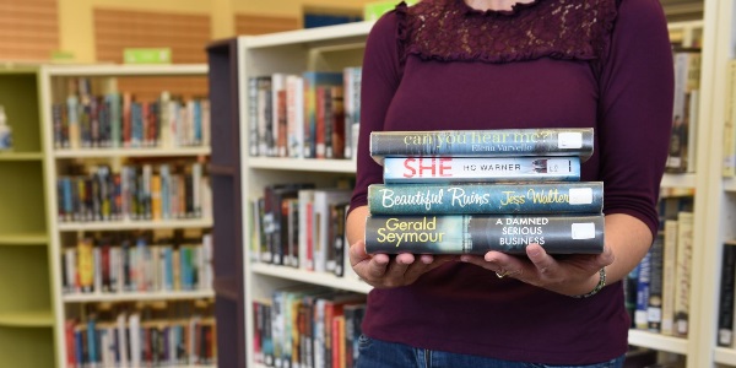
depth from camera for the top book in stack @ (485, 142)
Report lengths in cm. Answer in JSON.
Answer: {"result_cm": 112.3}
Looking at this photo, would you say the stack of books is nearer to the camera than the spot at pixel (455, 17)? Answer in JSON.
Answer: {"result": true}
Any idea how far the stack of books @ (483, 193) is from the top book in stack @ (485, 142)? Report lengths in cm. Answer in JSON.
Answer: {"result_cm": 5.6}
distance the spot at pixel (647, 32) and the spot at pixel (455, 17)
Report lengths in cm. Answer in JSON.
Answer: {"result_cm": 23.7}
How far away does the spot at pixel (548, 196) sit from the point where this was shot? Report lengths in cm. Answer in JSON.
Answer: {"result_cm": 108.8}
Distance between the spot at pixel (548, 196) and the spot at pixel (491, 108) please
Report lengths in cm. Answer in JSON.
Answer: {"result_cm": 21.8}
